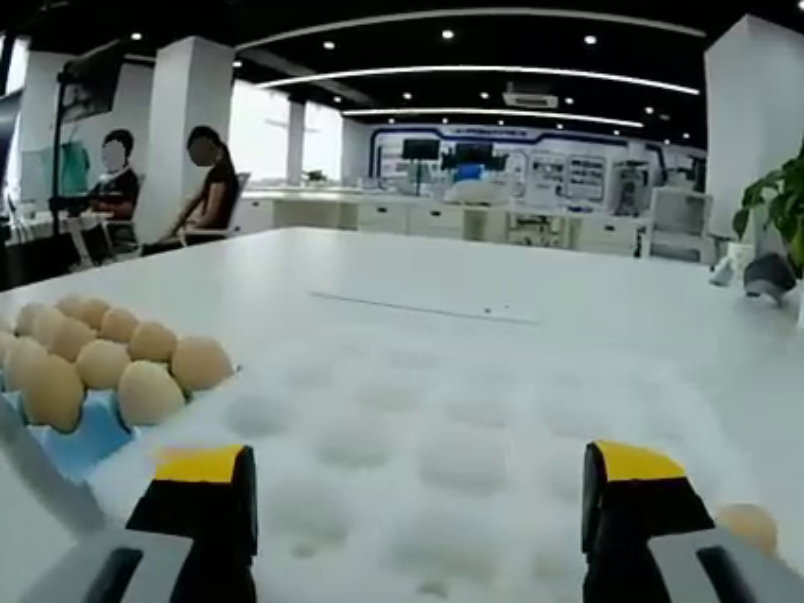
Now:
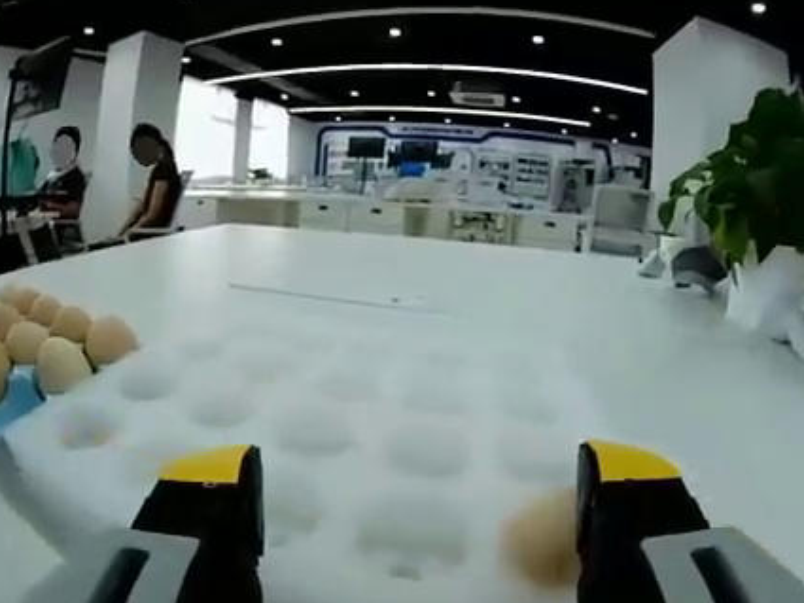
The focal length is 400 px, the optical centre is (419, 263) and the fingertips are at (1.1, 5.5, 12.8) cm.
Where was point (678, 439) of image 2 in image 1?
[752, 454]
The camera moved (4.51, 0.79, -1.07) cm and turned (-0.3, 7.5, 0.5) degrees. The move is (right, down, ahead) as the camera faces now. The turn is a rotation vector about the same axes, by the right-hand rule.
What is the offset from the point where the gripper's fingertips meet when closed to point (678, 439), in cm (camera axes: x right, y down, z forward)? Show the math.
In image 1: (752, 454)
Lens distortion: too large to triangulate
Estimated depth: about 21.2 cm
Right of the camera: about 17.7 cm
Down from the camera: about 12.1 cm
Offset = (right, down, depth) - fingertips = (17.7, 12.1, 21.2) - (1.1, 5.5, 12.8) = (16.6, 6.6, 8.4) cm
Between the fingers? no
